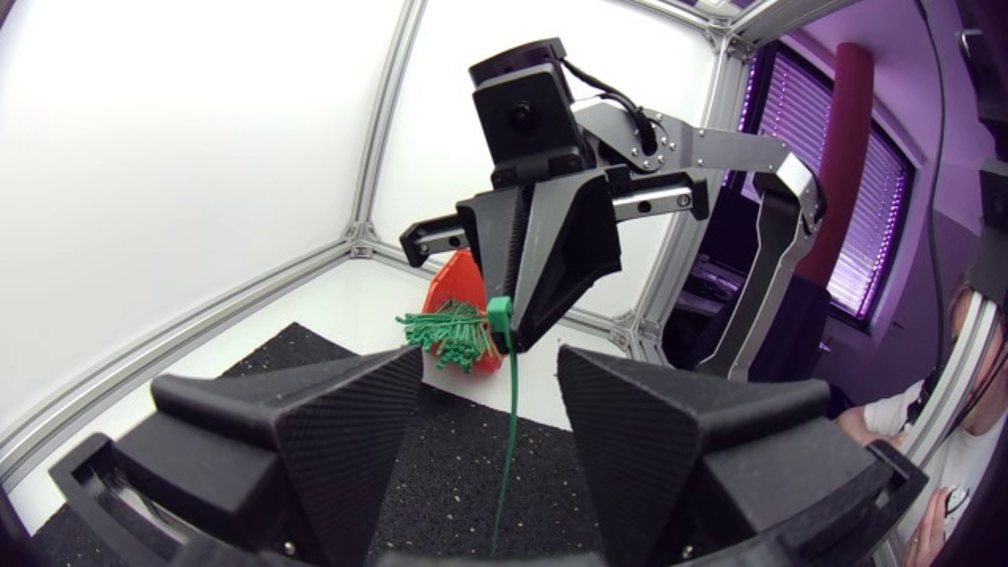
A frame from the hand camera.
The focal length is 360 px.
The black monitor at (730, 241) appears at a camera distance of 1673 millimetres.
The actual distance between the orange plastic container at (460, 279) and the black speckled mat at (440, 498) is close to 455 millimetres.
